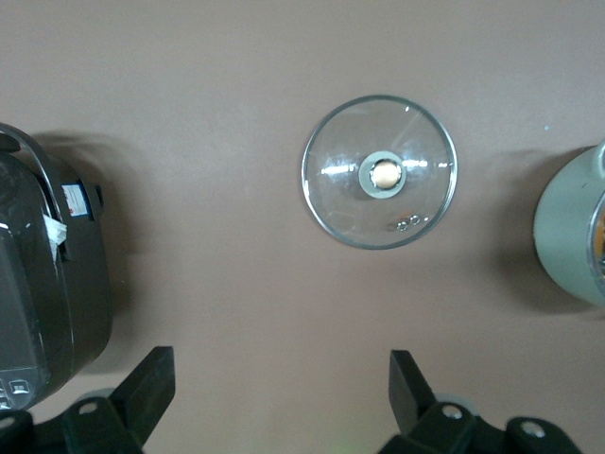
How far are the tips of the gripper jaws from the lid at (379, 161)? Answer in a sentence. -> The Euclidean distance from the gripper fingertips to the lid at (379, 161) is 42.0 centimetres.
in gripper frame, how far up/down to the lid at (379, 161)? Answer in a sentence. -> The TCP, moving up or down in the gripper's own frame to center on the lid at (379, 161), needs to go 13.1 centimetres up.
